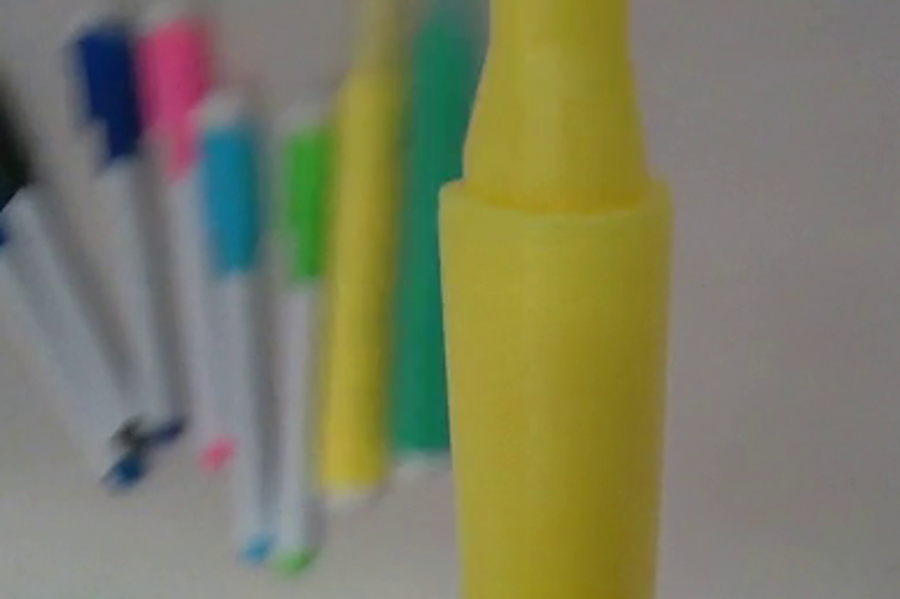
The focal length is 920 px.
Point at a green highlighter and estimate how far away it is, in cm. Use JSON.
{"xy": [451, 15], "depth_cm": 19.8}
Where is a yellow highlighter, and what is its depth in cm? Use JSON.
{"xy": [353, 450], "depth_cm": 21.5}
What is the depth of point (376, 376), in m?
0.21
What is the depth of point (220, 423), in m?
0.23
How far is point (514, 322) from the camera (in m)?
0.06
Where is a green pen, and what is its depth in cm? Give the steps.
Location: (306, 124)
Edges: (297, 570), (308, 104)
Apparent span = √((308 − 297)² + (570 − 104)²) = 466 px
Physical span ≈ 11.3 cm
Depth = focal length × physical span / apparent span = 920 × 11.3 / 466 = 22.3 cm
